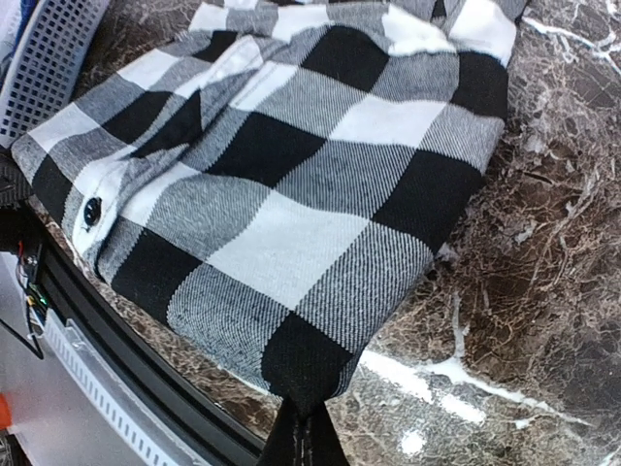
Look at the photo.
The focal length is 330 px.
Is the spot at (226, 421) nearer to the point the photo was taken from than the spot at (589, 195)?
nope
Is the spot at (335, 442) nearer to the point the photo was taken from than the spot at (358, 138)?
yep
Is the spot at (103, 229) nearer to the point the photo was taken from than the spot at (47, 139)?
yep
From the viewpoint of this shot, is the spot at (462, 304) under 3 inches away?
nope
